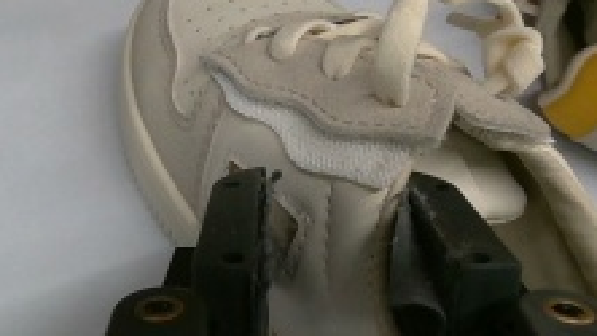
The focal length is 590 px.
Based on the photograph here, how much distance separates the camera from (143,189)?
0.511ft

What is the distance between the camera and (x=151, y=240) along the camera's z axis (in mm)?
151

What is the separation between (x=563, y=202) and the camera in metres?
0.108

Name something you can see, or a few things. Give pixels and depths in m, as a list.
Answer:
- upright shoe (345,122): 0.097 m

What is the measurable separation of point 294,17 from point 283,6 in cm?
1.7

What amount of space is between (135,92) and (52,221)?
40 mm

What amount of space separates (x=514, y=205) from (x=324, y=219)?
0.044 m

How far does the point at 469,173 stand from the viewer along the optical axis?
0.379 ft

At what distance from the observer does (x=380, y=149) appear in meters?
0.096

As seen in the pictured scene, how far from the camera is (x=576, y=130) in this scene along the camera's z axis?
0.645ft

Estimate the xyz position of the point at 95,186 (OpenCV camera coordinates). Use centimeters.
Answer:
(-5.5, 0.5, 15.6)

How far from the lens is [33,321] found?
0.132 meters

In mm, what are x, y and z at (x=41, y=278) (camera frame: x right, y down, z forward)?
(-62, 27, 138)

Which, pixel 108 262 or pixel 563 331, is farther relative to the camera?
pixel 108 262

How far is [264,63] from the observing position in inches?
4.67

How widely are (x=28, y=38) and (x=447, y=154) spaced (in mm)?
135

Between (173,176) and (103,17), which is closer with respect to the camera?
(173,176)

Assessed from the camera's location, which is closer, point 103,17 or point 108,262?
point 108,262
